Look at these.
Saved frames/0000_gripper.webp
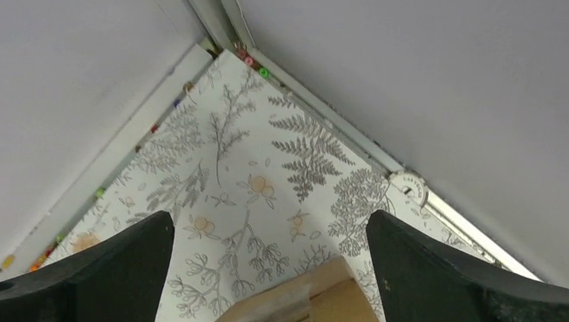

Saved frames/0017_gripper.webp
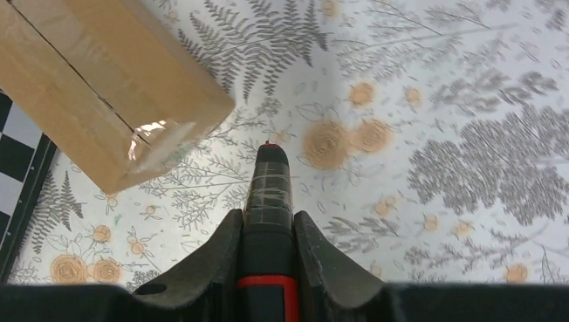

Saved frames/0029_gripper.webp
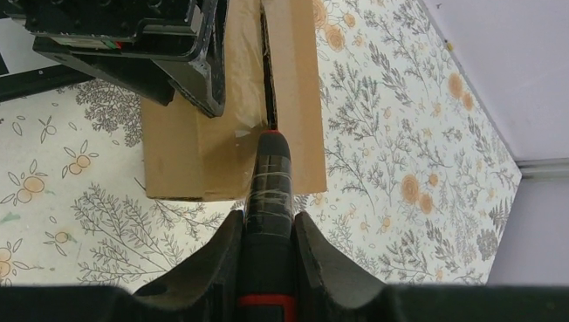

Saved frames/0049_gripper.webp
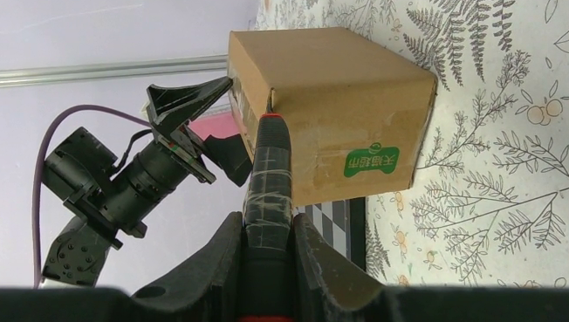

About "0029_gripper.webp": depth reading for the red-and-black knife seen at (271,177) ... 147 mm
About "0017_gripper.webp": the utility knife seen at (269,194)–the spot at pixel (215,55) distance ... 237 mm
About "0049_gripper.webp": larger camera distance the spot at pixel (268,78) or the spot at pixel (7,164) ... the spot at pixel (7,164)
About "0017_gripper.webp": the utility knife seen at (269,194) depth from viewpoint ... 146 mm
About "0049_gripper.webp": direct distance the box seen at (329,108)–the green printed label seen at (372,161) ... 61 mm
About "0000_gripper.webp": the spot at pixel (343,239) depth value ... 297 mm
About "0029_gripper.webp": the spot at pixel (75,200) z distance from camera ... 278 mm
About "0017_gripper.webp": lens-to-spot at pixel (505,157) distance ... 344 mm
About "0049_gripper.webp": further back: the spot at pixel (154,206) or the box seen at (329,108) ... the spot at pixel (154,206)
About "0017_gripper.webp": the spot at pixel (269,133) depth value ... 352 mm
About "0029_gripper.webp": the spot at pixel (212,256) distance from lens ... 94 mm
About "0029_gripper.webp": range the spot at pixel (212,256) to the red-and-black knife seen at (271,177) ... 57 mm
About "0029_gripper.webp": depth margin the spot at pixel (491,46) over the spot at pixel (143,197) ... 285 mm
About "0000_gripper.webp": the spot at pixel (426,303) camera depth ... 93 mm
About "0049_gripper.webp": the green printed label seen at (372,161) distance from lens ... 284 mm
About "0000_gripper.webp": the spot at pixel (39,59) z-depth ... 224 mm
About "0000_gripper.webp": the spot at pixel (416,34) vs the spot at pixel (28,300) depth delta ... 91 mm
